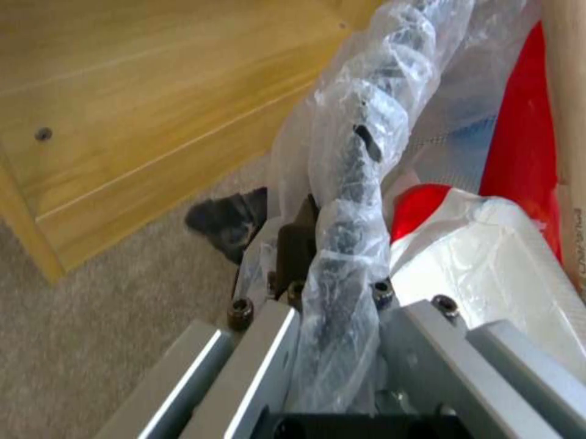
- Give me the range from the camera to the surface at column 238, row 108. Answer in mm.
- The surface at column 238, row 108 sits about 393 mm away.
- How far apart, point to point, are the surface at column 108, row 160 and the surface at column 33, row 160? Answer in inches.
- Best guess: 2.4 in.
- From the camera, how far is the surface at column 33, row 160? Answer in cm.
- Looks like 28.0 cm.
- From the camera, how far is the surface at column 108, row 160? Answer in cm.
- The surface at column 108, row 160 sits about 30.5 cm away.
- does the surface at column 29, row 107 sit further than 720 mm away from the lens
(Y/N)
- N.
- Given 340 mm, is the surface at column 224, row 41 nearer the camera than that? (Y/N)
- N.
